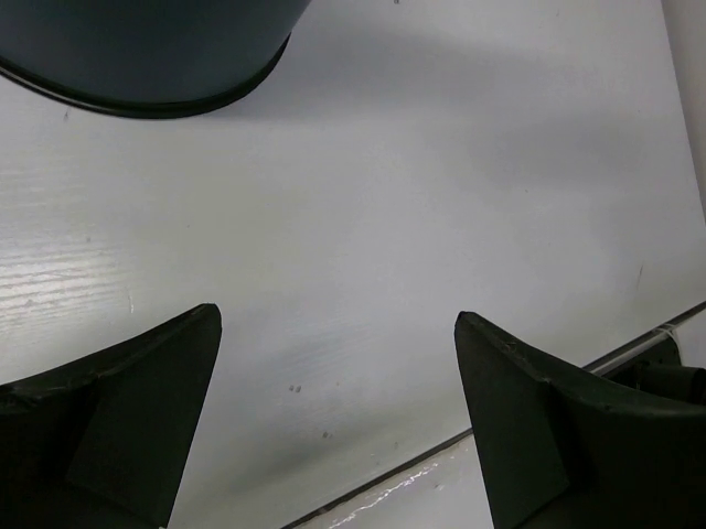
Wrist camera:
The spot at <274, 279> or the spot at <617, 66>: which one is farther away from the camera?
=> the spot at <617, 66>
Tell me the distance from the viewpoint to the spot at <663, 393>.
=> 46.1 cm
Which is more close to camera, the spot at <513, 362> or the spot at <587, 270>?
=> the spot at <513, 362>
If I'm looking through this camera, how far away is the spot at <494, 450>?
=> 10.8 cm
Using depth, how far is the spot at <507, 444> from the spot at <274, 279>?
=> 21.1 cm
